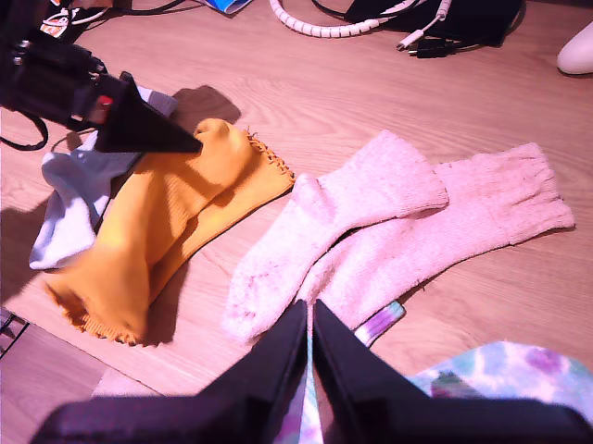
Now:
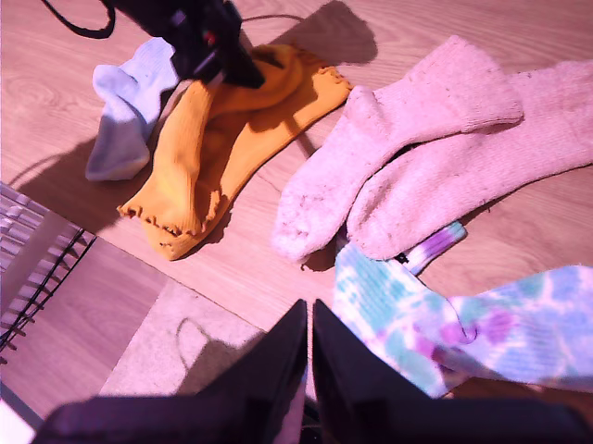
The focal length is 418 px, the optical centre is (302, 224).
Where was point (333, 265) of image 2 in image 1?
hidden
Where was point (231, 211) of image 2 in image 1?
[180, 296]
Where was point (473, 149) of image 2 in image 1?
[405, 233]
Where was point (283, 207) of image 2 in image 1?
[234, 289]
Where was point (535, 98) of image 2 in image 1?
[456, 186]
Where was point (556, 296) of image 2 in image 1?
[487, 371]
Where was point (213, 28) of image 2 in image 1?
moved
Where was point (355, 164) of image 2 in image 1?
[300, 247]
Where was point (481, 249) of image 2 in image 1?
[419, 326]
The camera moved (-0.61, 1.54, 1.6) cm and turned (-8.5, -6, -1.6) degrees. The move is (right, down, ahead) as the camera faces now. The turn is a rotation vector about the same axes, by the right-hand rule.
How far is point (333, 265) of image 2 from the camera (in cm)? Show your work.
Match in image 1: hidden, so can't triangulate
Depth ≈ 30.8 cm
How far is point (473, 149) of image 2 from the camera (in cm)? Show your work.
Match in image 1: (405, 233)
Lens distortion: small
Corrected for the turn = (405, 233) rotated by (8.5, 6, 1.6) degrees = (454, 174)
Disparity in y = 174 - 149 = 25 px
Pixels from centre = 174 - 224 = -50 px
Depth = (focal length × move down - pixels from centre × move ahead) / disparity = (418 × 1.54 - (-50) × 1.6) / 25 = (643.72 - (-80)) / 25 = 723.72 / 25 = 28.9 cm
